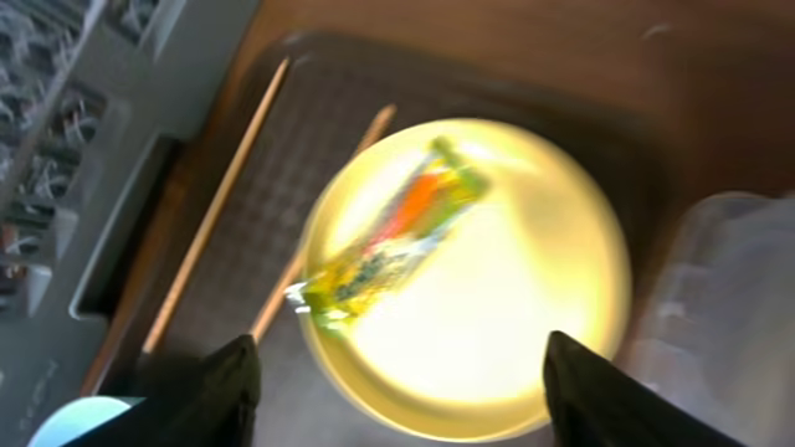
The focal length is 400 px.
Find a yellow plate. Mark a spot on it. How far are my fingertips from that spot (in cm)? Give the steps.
Where the fingertips would meet: at (393, 369), depth ~ 9.5 cm
Yellow plate: at (435, 365), depth ~ 24.2 cm
Ahead = object depth - fingertip depth = 24.2 - 9.5 = 14.7 cm
Right of the fingertips ~ 2.5 cm
Down from the fingertips ~ 5.2 cm
Total distance = sqrt(ahead**2 + right**2 + down**2) = sqrt(14.7**2 + 2.5**2 + 5.2**2) = 15.8 cm
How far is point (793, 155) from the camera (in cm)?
22.0
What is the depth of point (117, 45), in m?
0.25
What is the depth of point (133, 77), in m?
0.27
